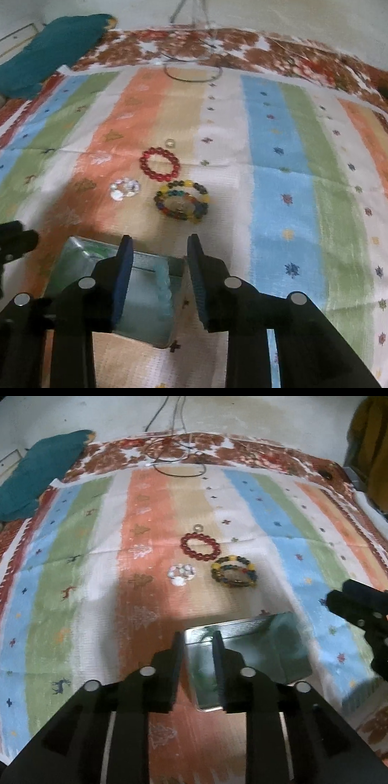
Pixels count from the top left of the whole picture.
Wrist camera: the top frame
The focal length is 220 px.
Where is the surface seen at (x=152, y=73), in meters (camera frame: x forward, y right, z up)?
(0.582, -0.114, 0.363)

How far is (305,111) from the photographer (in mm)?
498

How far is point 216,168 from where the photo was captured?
0.367 meters

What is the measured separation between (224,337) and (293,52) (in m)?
0.940

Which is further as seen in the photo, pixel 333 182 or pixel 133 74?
pixel 133 74

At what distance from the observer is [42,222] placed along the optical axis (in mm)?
284

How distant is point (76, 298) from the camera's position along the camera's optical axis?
6.8cm

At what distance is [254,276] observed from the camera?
259mm

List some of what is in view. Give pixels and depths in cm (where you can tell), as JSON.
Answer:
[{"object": "multicoloured bead bracelet", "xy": [182, 201]}, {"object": "small ring", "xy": [171, 142]}, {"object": "teal cloth", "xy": [50, 53], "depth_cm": 58.8}, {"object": "shiny metal tin", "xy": [150, 313], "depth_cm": 22.8}, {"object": "pale green bead strand", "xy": [166, 286]}, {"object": "red bead bracelet", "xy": [160, 163]}]

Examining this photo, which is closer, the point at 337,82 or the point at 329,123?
the point at 329,123

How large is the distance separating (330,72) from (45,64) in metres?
1.099

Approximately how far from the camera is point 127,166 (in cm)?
36.7

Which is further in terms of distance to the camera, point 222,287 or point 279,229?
point 279,229

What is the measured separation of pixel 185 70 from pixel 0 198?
603 mm

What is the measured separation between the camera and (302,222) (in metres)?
0.309

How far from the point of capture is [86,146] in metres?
0.394

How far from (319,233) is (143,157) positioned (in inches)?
12.77

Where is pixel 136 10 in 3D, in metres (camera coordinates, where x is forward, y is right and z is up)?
(0.727, -0.228, 0.856)
